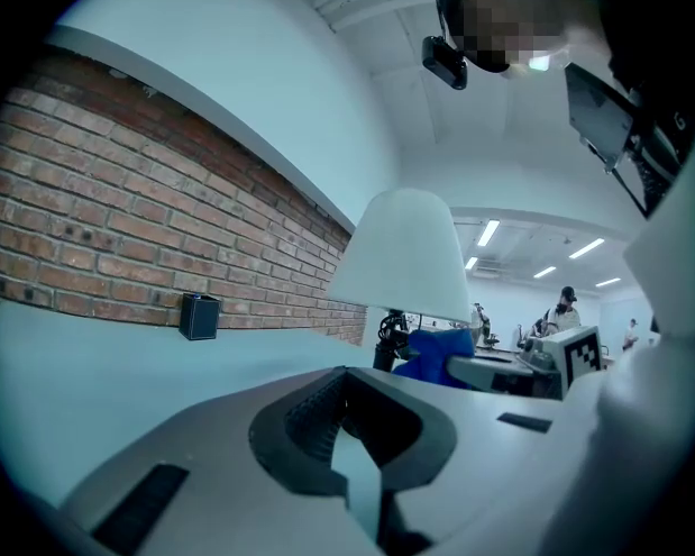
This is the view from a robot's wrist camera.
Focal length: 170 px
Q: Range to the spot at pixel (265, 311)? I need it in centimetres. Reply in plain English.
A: The camera is separated from the spot at pixel (265, 311) by 70.6 centimetres.
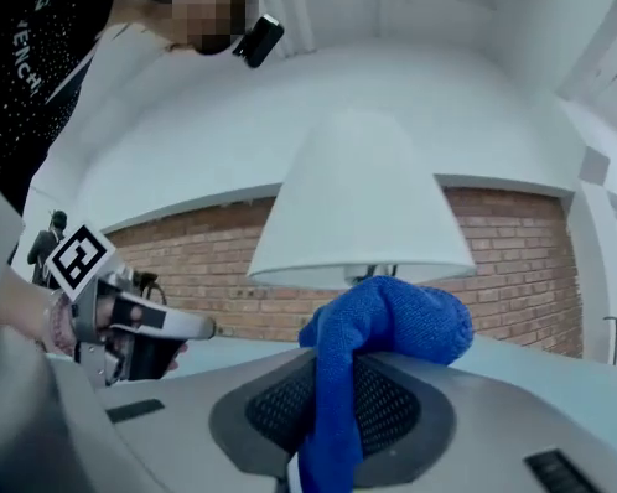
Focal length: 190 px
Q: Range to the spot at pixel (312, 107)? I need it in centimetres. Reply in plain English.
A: The camera is separated from the spot at pixel (312, 107) by 93.1 centimetres.
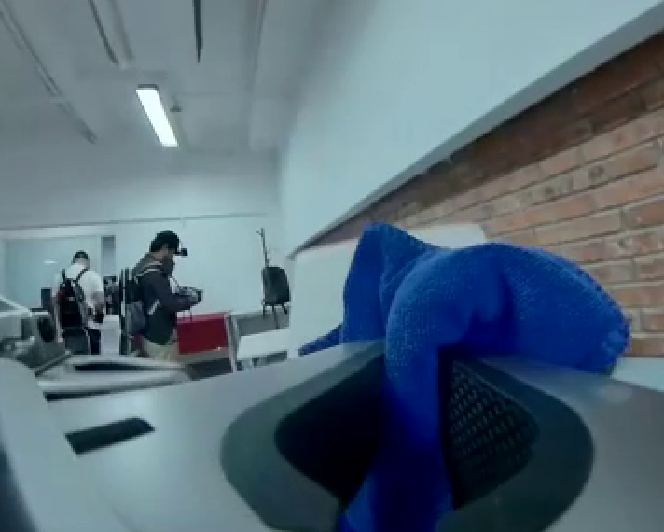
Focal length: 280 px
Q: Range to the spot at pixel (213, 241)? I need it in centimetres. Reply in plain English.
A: The camera is separated from the spot at pixel (213, 241) by 419.7 centimetres.
